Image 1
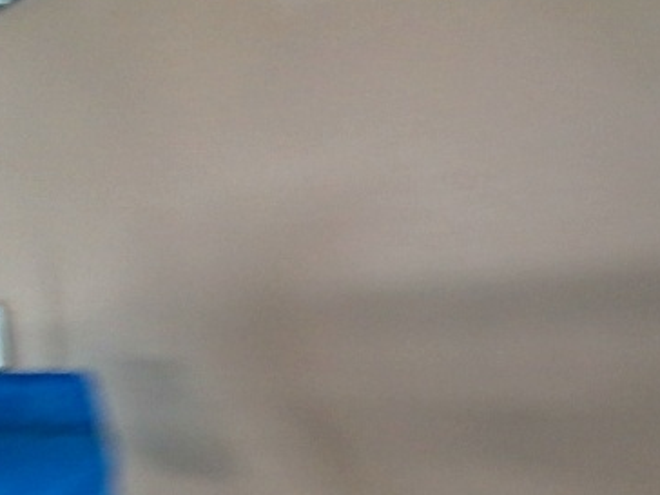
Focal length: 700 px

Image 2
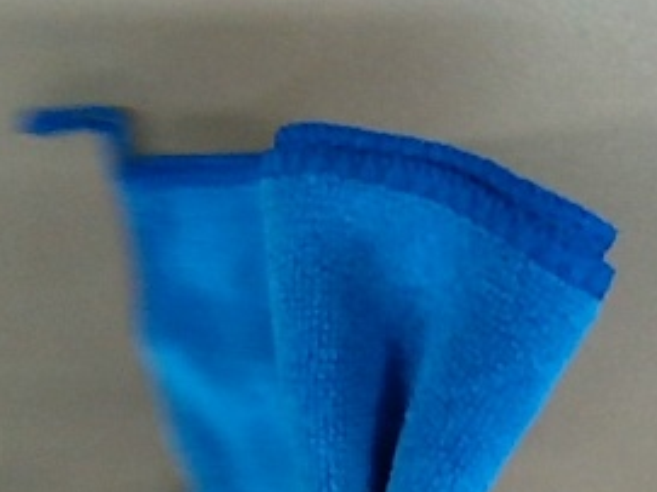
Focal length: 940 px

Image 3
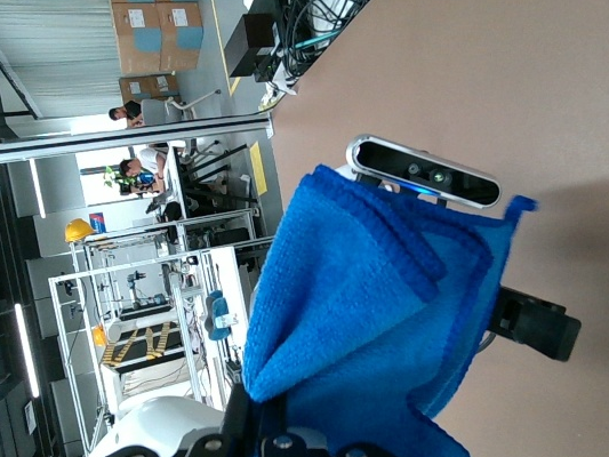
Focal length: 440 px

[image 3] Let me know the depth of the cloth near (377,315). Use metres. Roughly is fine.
About 0.15 m
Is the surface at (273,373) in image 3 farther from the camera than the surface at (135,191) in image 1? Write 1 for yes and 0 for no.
0
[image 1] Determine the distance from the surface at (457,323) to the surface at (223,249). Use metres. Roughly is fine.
About 0.20 m
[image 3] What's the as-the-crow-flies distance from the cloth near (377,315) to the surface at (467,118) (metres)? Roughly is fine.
About 0.49 m
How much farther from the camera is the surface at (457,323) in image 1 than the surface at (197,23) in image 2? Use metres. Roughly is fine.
0.17 m
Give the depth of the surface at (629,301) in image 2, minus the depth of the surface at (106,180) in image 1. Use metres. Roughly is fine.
-0.38 m
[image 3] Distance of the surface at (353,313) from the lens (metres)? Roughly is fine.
About 0.15 m
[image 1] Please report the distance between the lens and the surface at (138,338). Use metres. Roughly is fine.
About 0.62 m
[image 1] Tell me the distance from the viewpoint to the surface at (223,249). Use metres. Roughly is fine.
About 0.55 m
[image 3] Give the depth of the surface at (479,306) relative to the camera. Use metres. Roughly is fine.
About 0.17 m
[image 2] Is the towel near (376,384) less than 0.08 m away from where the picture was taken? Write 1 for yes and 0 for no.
0
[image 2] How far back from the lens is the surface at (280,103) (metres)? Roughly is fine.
About 0.26 m
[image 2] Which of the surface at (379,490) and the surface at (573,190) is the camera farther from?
The surface at (573,190)
